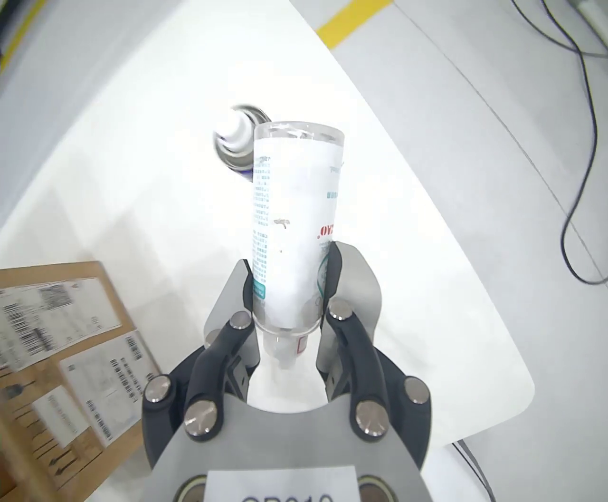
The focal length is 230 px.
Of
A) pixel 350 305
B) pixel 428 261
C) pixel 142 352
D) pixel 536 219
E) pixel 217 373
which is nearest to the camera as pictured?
pixel 217 373

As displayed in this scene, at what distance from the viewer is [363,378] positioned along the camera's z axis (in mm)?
66

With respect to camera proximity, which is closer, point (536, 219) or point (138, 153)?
point (138, 153)

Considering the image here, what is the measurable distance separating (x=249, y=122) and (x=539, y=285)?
0.957 meters

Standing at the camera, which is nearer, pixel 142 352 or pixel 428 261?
pixel 428 261

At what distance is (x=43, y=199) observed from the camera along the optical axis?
32.5 centimetres

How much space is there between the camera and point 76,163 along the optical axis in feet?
1.003

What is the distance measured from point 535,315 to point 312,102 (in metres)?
0.916

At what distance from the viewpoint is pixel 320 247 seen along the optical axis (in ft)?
0.326

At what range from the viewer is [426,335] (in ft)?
0.744

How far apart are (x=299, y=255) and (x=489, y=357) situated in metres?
0.247

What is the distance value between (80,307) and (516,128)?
1131mm

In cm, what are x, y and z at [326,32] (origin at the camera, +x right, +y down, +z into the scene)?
(11.1, -79.1, 78.5)

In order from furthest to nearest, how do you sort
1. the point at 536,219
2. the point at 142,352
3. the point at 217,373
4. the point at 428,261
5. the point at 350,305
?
the point at 536,219 > the point at 142,352 > the point at 428,261 > the point at 350,305 > the point at 217,373

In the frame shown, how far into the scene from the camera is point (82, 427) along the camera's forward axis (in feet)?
0.675

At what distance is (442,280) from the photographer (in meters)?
0.220

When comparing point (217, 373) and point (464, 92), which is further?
point (464, 92)

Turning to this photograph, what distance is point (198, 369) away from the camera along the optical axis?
0.069 metres

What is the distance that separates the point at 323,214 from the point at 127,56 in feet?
1.238

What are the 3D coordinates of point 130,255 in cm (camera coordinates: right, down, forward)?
(-21.5, 0.8, 29.6)

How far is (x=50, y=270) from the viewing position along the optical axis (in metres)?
0.254

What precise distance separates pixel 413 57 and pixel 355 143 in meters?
0.809

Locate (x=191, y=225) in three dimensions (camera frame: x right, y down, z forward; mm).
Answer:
(-125, -27, 273)
